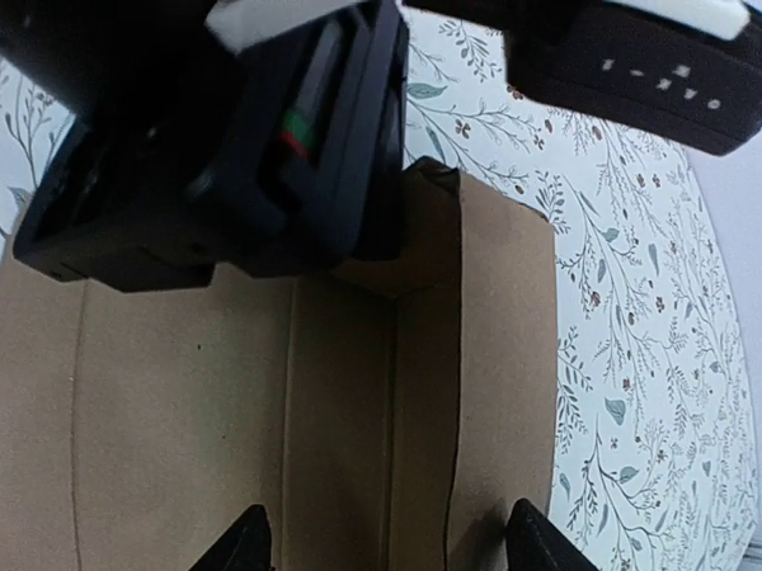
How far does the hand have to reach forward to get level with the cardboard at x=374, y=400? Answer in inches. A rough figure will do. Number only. 4
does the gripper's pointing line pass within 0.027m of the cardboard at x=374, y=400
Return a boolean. false
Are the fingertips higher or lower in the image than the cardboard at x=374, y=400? lower
